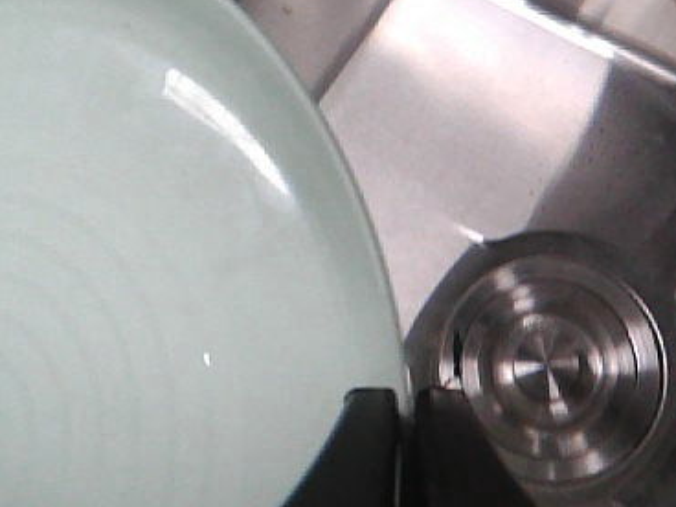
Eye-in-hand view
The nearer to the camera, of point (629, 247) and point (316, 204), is point (316, 204).
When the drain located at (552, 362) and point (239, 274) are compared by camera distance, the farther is the drain located at (552, 362).
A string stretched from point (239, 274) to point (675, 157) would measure 33.4 cm.
